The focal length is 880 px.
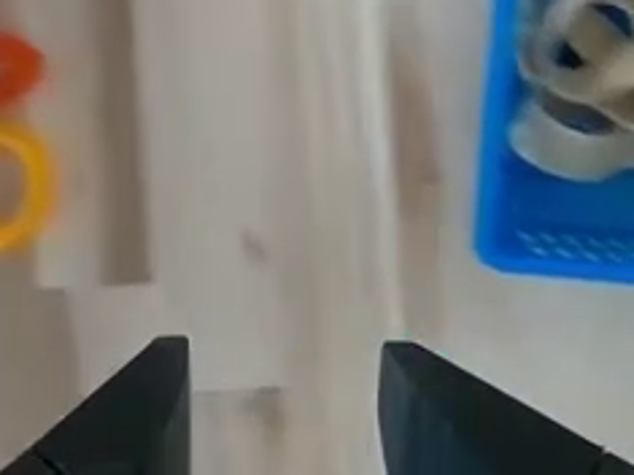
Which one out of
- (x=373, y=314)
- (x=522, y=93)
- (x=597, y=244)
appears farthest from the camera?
(x=373, y=314)

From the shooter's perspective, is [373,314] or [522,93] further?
[373,314]

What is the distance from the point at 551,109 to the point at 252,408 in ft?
0.470

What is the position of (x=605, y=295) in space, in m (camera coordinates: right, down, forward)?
(0.096, 0.019, 0.308)

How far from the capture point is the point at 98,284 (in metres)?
0.317

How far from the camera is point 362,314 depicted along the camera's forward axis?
1.026 feet

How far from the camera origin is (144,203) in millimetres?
315

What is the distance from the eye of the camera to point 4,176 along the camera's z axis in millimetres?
318

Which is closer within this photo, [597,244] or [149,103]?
[597,244]

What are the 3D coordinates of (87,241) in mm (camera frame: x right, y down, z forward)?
(-85, 1, 317)

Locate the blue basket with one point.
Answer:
(519, 152)

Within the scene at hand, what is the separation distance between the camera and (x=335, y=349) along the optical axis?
12.34 inches

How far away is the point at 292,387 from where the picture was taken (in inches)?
12.38

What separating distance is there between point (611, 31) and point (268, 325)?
0.480 ft

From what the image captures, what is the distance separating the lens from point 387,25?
0.310 meters

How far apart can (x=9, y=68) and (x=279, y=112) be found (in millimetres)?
101

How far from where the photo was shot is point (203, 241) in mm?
315

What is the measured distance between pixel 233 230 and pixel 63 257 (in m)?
0.065
